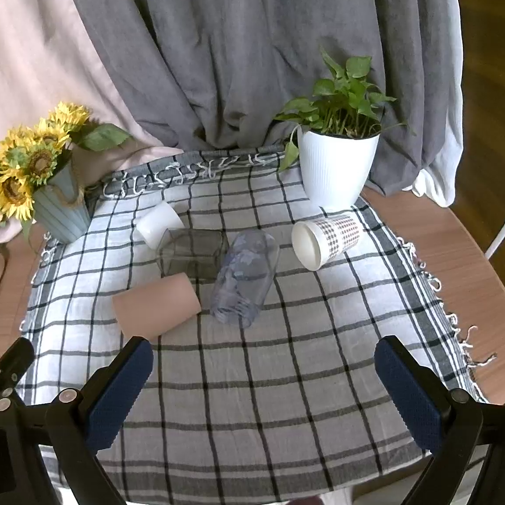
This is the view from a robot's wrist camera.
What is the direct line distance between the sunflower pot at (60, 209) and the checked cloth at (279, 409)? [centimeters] approx. 51.2 cm
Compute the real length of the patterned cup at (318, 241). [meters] approx. 0.105 m
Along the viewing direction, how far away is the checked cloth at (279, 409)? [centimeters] approx. 28.0 cm
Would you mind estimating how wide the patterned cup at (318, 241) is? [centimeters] approx. 5.9 cm
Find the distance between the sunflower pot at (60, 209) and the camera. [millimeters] approx. 411 mm
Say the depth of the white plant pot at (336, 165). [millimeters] approx. 400 mm
